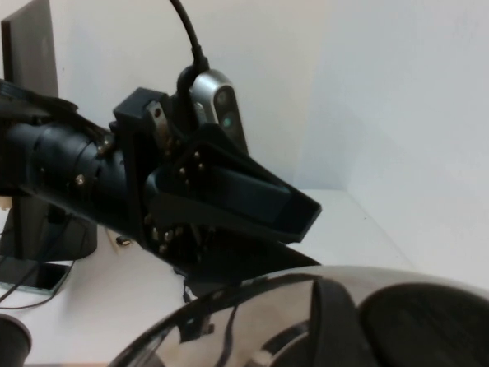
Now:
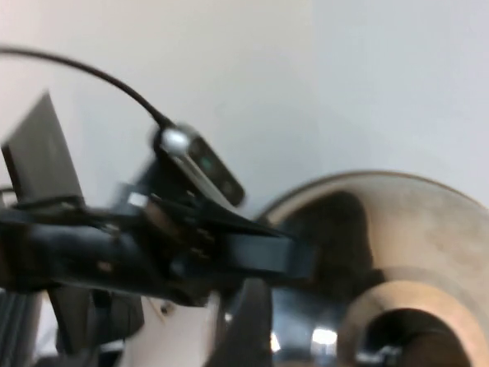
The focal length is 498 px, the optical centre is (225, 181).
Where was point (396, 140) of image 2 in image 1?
[388, 136]
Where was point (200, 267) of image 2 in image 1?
moved
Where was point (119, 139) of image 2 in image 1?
[111, 67]
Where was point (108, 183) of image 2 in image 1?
[88, 110]
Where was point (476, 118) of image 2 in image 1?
[478, 130]
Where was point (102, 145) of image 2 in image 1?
[91, 68]
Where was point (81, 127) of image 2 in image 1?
[73, 44]
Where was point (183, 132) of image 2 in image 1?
moved
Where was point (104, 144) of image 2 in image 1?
[94, 68]
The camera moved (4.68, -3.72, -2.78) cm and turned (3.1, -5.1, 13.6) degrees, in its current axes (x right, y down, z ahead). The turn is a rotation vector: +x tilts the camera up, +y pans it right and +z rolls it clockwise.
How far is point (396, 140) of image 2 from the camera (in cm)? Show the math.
In image 1: (388, 136)
Lens distortion: small
Without the rotation = (388, 136) rotated by (-3.1, 5.1, -13.6) degrees = (425, 118)
Parallax in x = 425 − 396 = 29 px
Pixels from centre = 425 − 225 = 200 px
Depth = (focal length × move right − pixels from centre × move ahead) / parallax = (498 × 4.68 − 200 × (-2.78)) / 29 = (2330.64 − (-556)) / 29 = 2886.64 / 29 = 99.5 cm
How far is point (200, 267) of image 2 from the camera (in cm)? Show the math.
In image 1: it moved, so can't triangulate
Depth by eye ≈ 23.4 cm
